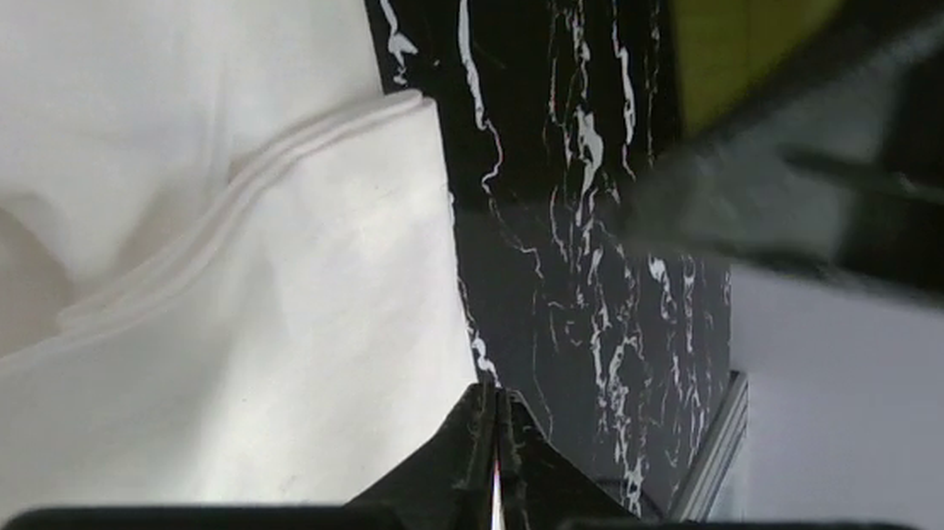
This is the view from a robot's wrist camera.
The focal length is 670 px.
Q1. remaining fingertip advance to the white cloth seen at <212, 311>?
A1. ~21 millimeters.

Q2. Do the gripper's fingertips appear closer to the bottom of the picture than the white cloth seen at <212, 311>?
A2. Yes.

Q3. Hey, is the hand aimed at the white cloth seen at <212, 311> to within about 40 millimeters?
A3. No.

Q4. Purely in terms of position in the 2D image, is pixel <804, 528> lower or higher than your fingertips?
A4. Lower.

